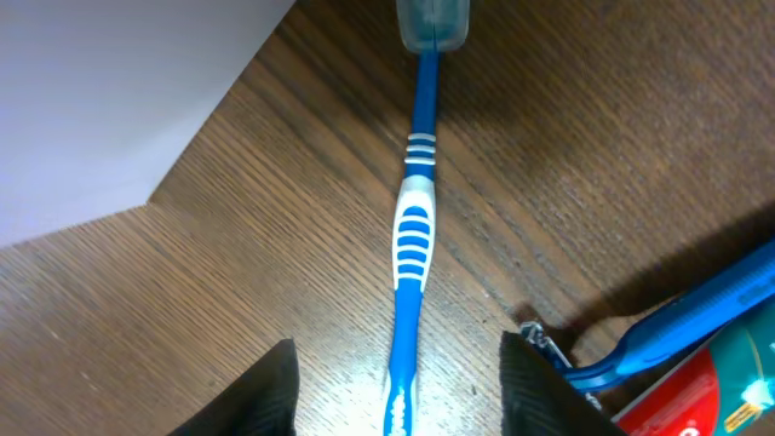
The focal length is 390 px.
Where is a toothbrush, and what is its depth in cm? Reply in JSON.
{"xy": [413, 222], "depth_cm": 12.1}
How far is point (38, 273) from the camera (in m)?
0.153
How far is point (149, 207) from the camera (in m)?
0.143
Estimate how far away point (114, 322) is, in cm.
15.6
